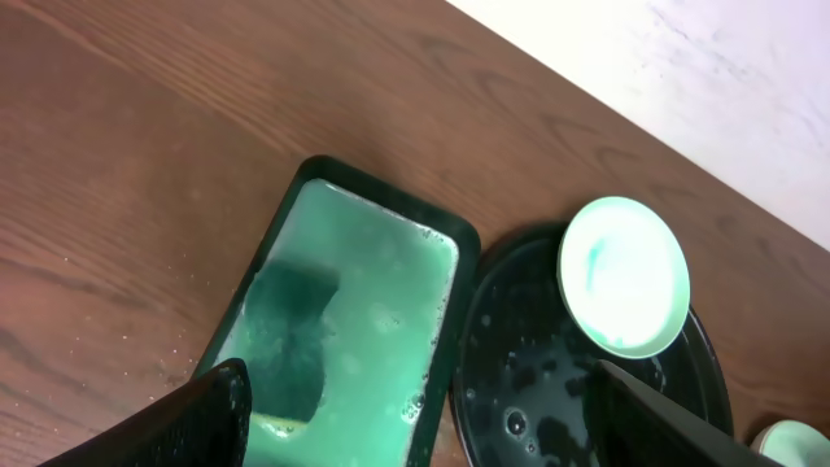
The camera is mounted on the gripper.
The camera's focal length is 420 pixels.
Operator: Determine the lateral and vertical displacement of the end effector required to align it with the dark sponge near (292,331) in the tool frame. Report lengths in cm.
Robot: You'd move 10.4 cm left and 15.5 cm down.
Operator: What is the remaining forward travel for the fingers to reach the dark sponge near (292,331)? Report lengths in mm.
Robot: Roughly 209 mm.
